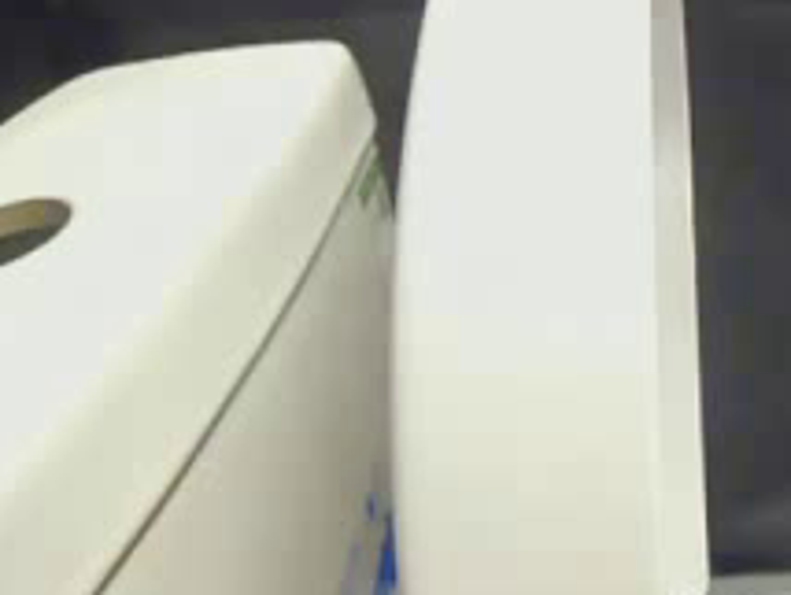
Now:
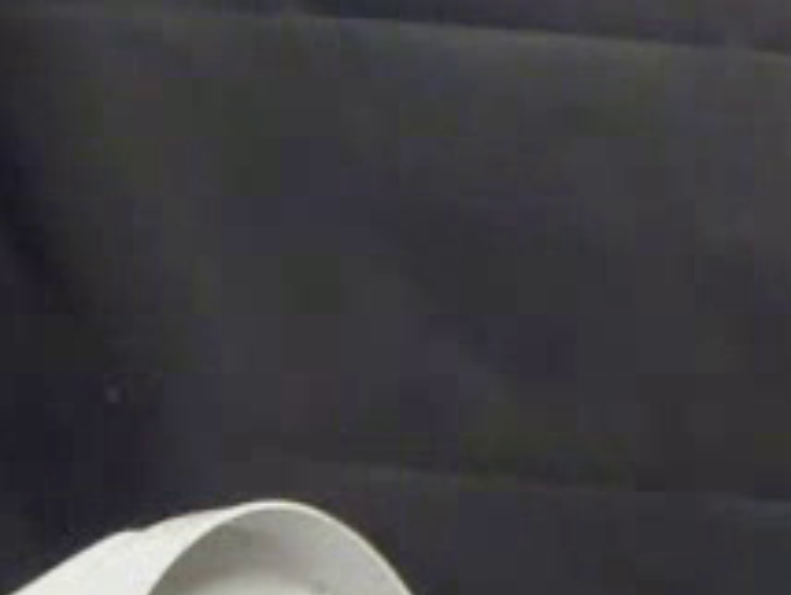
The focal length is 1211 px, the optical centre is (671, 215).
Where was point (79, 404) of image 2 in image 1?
[18, 15]
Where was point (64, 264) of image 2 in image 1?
out of view
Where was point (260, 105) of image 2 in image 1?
out of view
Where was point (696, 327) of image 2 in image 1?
out of view
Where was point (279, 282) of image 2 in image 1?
out of view
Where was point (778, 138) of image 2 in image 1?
out of view
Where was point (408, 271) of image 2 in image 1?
out of view
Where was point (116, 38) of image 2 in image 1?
out of view
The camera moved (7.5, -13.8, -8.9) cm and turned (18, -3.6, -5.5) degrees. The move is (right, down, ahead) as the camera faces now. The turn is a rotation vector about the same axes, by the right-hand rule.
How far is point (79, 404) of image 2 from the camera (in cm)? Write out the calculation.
Match in image 1: (18, 15)
Lens distortion: too large to triangulate
Estimated depth ≈ 95.8 cm
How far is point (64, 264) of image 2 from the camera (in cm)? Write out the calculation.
Match in image 1: out of view, so can't triangulate
Estimated depth ≈ 93.9 cm
